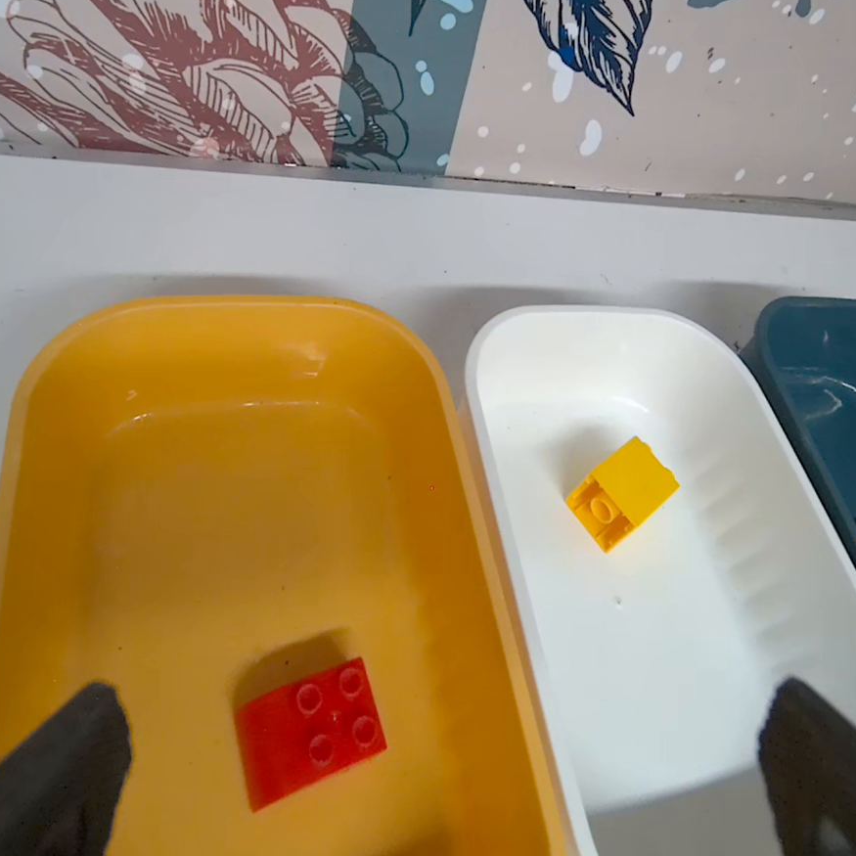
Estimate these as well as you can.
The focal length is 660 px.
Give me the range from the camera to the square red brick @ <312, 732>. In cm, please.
Close to 23.5 centimetres.

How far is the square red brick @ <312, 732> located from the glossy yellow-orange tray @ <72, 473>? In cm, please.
Straight line: 13.5 centimetres.

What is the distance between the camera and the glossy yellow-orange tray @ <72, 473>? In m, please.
Looks like 0.268 metres.

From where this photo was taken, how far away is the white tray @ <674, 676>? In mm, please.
Somewhere near 305 millimetres.

